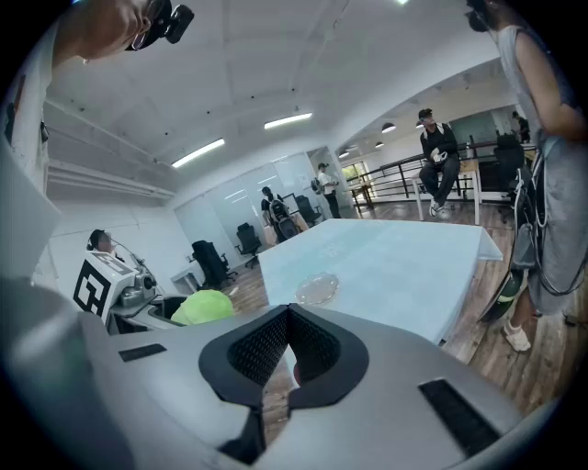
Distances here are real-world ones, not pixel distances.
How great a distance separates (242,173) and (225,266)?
2.447 m

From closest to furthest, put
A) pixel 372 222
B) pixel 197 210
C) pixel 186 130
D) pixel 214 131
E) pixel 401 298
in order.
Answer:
pixel 401 298
pixel 372 222
pixel 186 130
pixel 214 131
pixel 197 210

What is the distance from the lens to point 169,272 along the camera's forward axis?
8.217 ft

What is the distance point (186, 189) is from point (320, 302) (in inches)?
176.23

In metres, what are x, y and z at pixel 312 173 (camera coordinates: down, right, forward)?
(-1.762, 0.553, 3.819)

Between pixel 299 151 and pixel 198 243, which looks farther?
pixel 299 151

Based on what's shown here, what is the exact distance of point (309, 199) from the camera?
12.743 feet

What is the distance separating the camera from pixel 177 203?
3.272 m

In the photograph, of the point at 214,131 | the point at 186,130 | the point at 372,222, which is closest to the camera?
the point at 372,222

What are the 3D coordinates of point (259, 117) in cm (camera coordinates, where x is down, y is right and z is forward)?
(-298.8, -87.2, 289.0)

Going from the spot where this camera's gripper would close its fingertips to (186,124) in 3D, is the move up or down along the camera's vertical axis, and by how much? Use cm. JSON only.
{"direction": "up", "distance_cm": 241.1}

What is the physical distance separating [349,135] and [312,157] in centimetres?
135.3

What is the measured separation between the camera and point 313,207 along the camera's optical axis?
393.8cm

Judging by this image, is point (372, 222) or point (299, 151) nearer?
point (372, 222)

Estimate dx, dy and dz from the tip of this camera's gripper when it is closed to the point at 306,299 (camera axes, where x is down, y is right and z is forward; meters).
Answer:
(0.163, 0.049, 0.330)

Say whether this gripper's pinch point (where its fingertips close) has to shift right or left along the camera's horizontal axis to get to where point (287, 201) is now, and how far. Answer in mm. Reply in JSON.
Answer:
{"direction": "left", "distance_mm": 135}

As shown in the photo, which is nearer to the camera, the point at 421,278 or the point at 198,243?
the point at 421,278

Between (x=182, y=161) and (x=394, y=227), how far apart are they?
140.14 inches

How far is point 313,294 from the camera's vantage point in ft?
1.471

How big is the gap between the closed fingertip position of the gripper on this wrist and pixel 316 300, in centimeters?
35.3

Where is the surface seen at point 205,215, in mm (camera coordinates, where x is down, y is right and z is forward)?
(-542, -2455, 3476)

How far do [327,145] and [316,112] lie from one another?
1.037 meters

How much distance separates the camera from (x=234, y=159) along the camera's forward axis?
3.378 meters

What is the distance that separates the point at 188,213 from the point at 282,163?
3008mm

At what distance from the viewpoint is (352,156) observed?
5473 mm

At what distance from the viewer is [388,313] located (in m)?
0.262

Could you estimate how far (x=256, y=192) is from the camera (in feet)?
11.937
